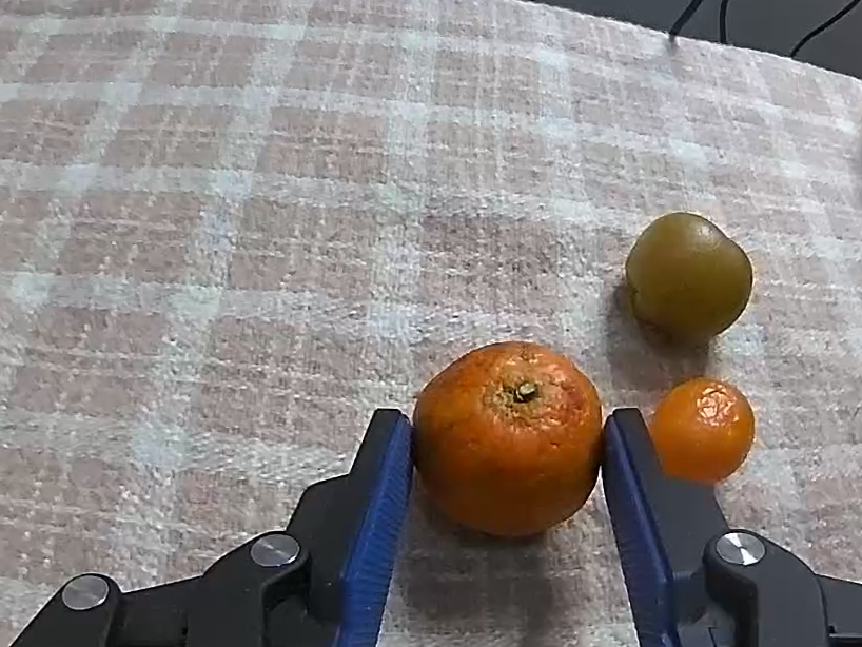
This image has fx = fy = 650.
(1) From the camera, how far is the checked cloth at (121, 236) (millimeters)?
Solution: 146
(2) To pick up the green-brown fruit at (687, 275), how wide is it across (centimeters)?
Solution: 3.3
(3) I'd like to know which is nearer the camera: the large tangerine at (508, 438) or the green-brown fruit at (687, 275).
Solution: large tangerine
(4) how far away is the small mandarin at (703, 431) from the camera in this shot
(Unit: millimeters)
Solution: 131
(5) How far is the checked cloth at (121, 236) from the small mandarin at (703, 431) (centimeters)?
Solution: 14.9
